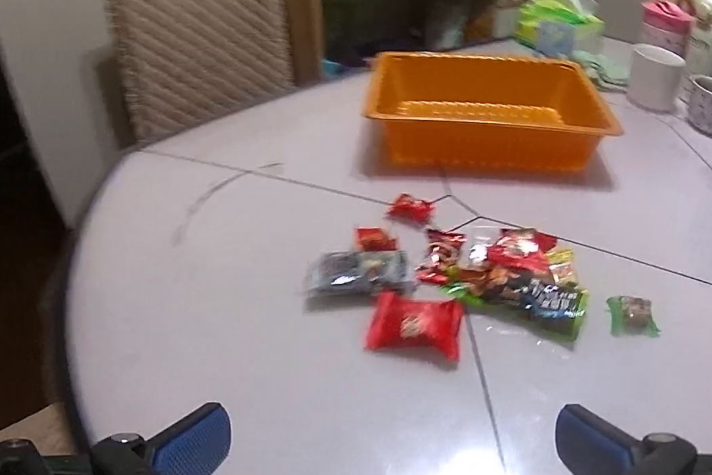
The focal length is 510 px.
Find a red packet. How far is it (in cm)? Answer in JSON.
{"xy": [404, 322], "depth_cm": 35.9}
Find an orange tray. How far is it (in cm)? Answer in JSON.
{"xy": [479, 133], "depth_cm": 50.7}
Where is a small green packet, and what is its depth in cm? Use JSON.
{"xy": [630, 313], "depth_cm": 37.2}
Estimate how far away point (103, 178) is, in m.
0.564
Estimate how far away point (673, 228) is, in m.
0.471
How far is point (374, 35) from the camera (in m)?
1.551
